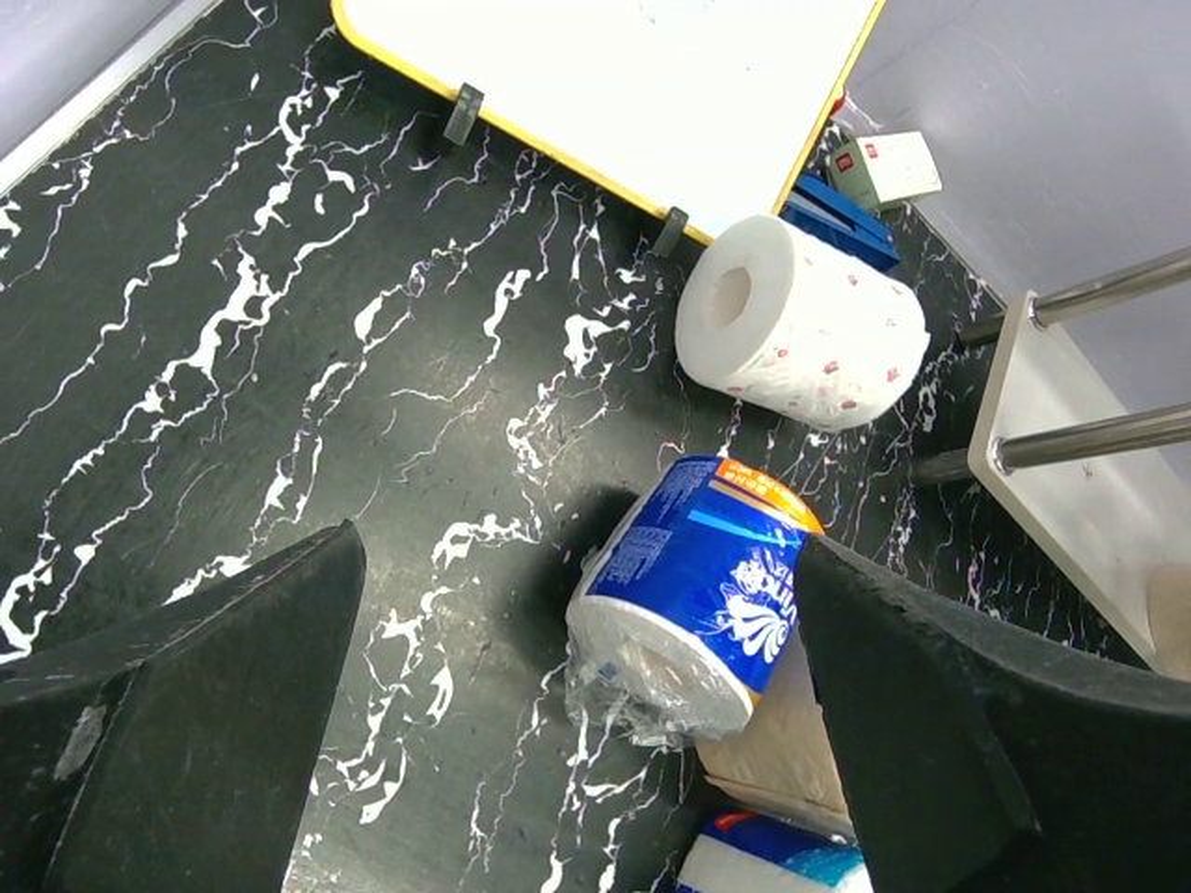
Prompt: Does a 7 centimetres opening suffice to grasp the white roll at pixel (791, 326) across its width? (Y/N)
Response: N

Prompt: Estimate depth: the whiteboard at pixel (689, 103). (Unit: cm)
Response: 44.4 centimetres

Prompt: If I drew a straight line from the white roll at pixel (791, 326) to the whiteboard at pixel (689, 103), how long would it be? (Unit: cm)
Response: 15.7 centimetres

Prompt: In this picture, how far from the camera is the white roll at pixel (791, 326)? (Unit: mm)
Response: 404 millimetres

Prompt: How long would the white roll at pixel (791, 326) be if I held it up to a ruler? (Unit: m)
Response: 0.153 metres

